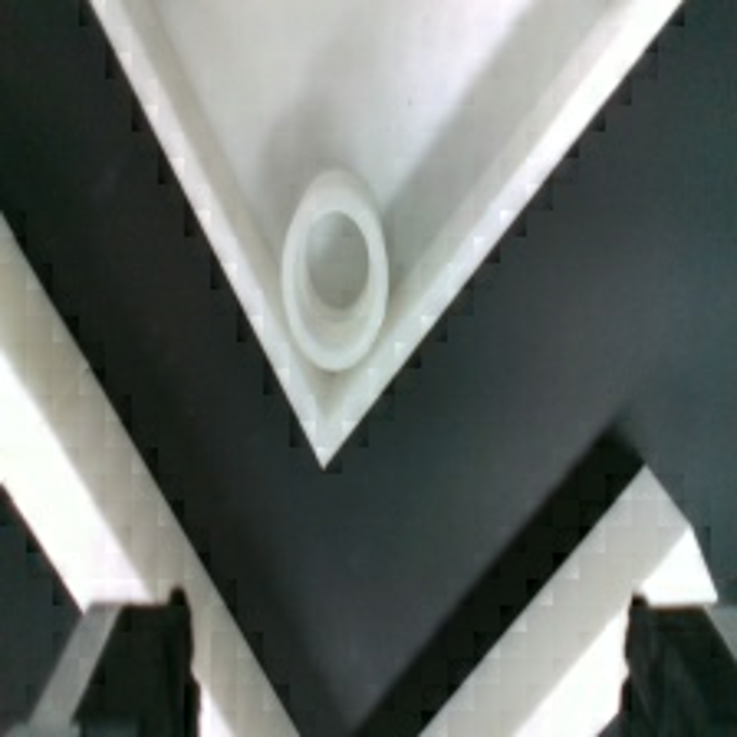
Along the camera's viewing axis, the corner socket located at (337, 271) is 18.5 centimetres out.
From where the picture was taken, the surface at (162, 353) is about 18.8 centimetres away.
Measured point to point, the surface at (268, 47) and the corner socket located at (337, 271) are 4.7 centimetres apart.
